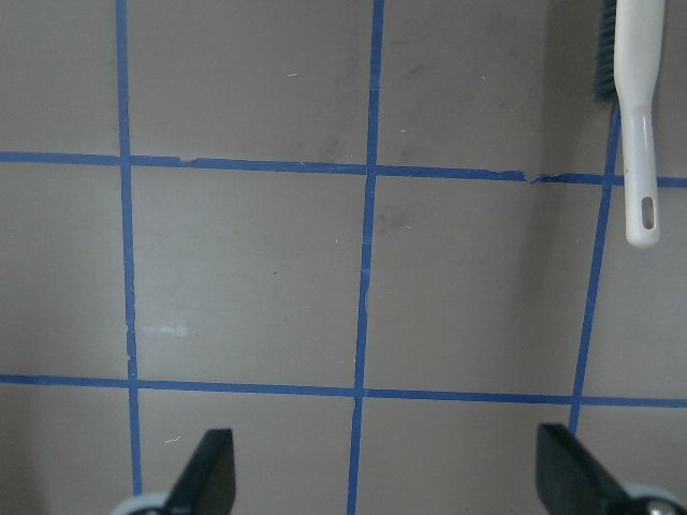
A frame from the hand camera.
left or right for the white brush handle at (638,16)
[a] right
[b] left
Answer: [a]
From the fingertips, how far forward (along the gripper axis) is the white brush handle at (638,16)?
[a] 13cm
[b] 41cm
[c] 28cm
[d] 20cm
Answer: [c]
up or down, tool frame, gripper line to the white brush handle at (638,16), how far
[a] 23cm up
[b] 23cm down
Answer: [a]
